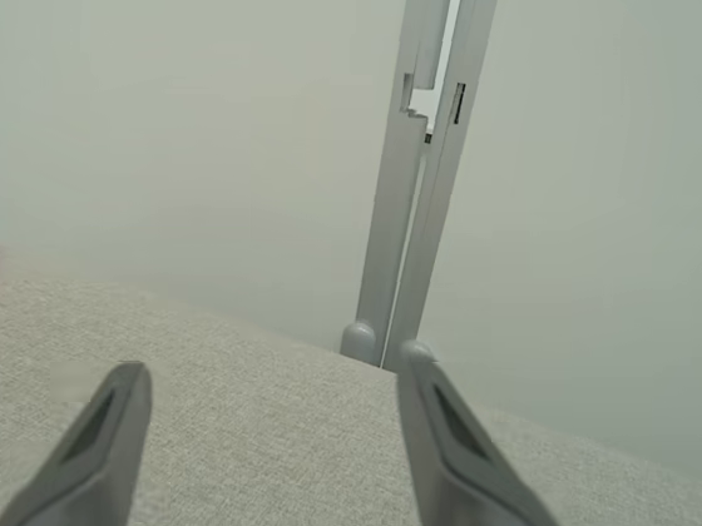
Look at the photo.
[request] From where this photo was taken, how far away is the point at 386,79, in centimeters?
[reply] approximately 62 centimeters
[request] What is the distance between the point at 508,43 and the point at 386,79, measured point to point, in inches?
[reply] approximately 4 inches
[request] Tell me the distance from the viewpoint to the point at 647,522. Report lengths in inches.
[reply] approximately 11 inches
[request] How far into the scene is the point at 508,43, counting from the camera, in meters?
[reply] approximately 0.57 meters
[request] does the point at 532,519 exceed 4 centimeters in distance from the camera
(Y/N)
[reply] Y
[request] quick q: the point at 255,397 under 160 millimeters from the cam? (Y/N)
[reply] N
